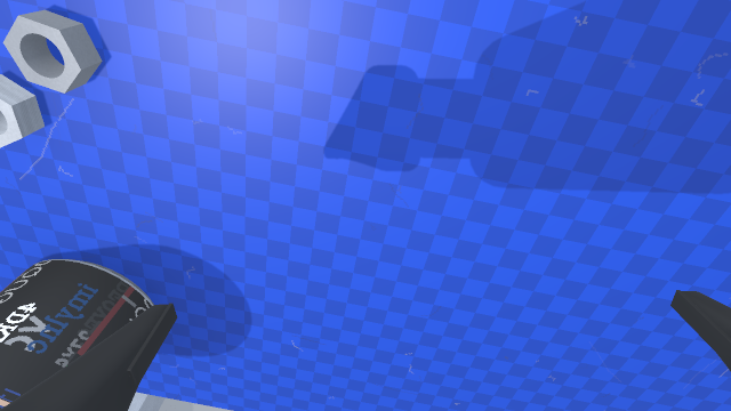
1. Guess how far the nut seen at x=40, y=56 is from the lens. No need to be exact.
That's 5 inches.
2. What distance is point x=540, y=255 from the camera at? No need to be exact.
Depth: 6 inches.
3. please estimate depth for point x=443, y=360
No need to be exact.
About 8 inches from the camera.
